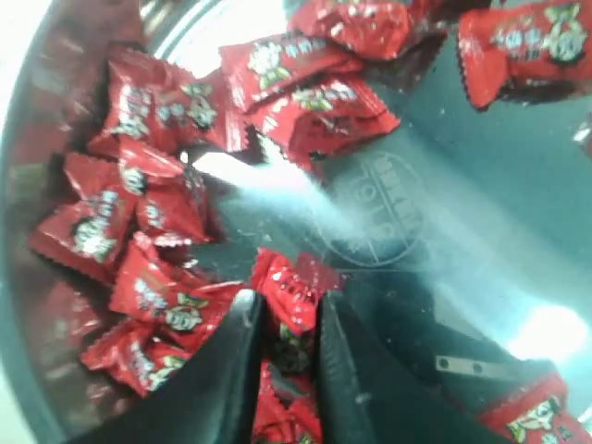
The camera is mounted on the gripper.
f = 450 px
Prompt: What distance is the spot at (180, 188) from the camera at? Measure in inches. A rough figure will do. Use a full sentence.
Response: The z-distance from the camera to the spot at (180, 188) is 6 inches.

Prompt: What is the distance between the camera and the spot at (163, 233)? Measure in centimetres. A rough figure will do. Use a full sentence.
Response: The range from the camera to the spot at (163, 233) is 15 centimetres.

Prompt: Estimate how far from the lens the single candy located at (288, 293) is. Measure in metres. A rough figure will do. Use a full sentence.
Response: The z-distance from the camera to the single candy located at (288, 293) is 0.11 metres.

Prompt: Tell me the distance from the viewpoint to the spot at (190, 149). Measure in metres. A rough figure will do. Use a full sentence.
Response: Looking through the camera, the spot at (190, 149) is about 0.15 metres away.

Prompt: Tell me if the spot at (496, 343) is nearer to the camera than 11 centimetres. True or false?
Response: False.

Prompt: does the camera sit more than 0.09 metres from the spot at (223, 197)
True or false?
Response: True.

